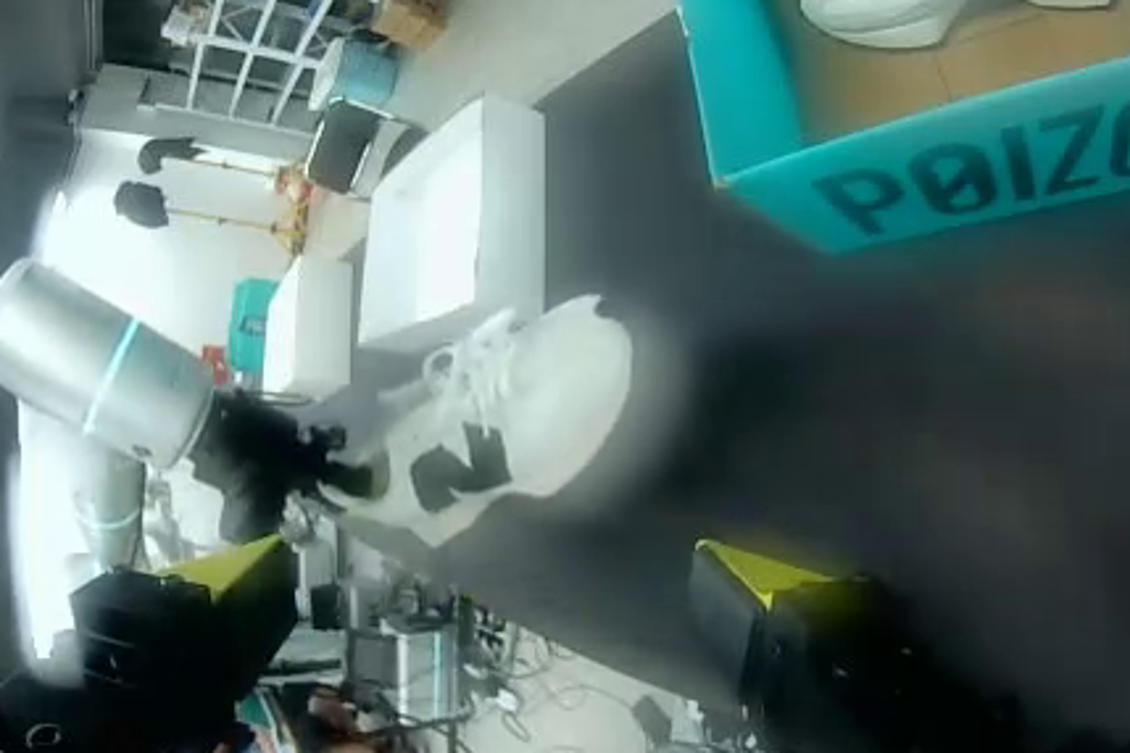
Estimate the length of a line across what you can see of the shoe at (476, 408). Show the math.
Actual size ≈ 13.1 cm
Endpoints: (425, 370), (570, 479)
Size in pixels = √((570 - 425)² + (479 - 370)²) = 181 px
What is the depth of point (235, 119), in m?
4.37
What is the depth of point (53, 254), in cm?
348.0
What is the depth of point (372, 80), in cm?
344.9
